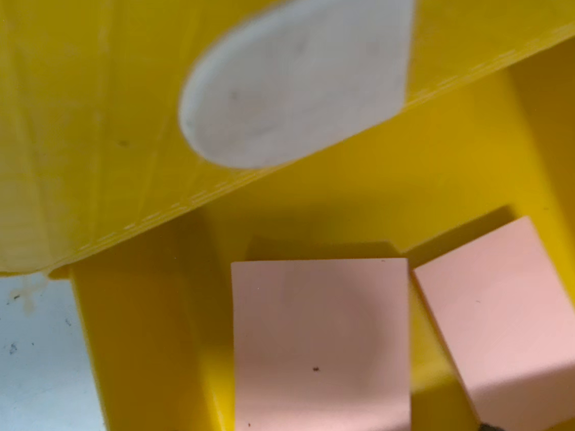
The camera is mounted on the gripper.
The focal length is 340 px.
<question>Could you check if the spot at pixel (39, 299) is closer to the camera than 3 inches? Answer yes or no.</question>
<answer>No.</answer>
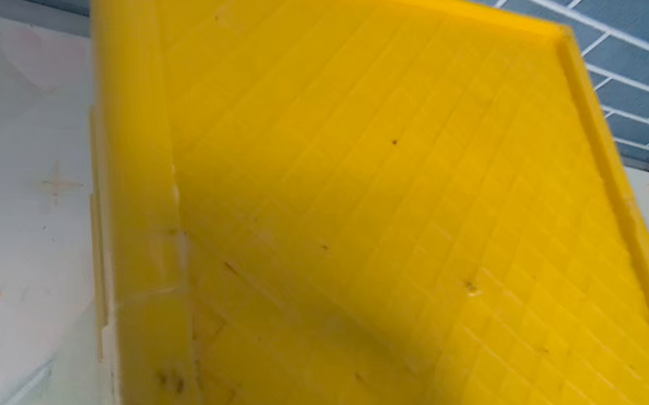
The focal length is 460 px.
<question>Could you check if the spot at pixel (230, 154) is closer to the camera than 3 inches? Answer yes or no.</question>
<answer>No.</answer>
